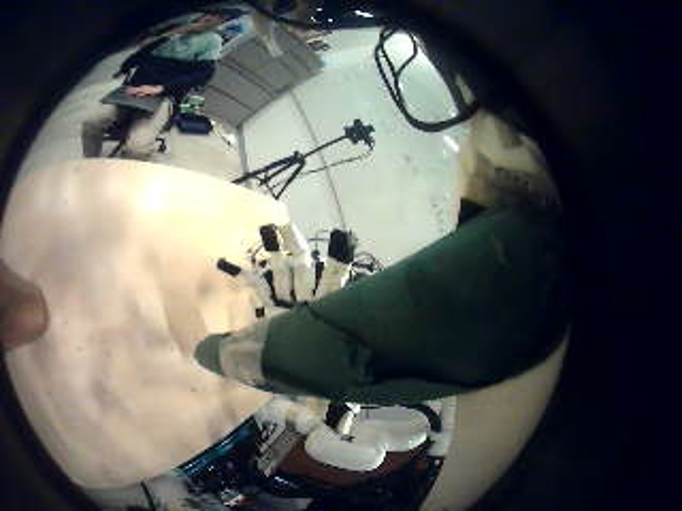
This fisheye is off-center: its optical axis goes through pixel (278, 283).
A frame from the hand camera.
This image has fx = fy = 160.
what's the real distance the point at (275, 414) to the point at (348, 147)
Use cm. ~160.4 cm
what's the real distance the point at (265, 203) to the point at (214, 386)
Use cm. ~67.7 cm
what's the real distance the point at (154, 231) to the point at (295, 190)
Use cm. ~120.7 cm
